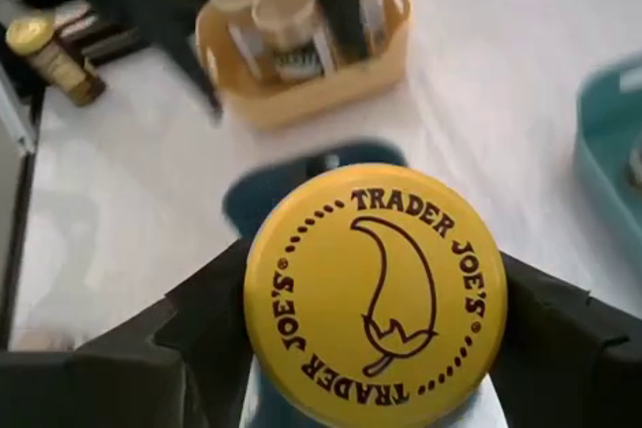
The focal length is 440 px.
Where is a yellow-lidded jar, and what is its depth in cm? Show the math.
Position in the image: (374, 290)
Endpoints: (245, 295), (506, 295)
Size in pixels = 506 - 245 = 261 px
Actual size: about 4.7 cm
Distance from the camera = focal length * actual size / size in pixels = 440 * 4.7 / 261 = 7.9 cm
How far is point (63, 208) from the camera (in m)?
0.49
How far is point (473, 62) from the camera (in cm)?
46.2
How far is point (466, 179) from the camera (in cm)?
39.9
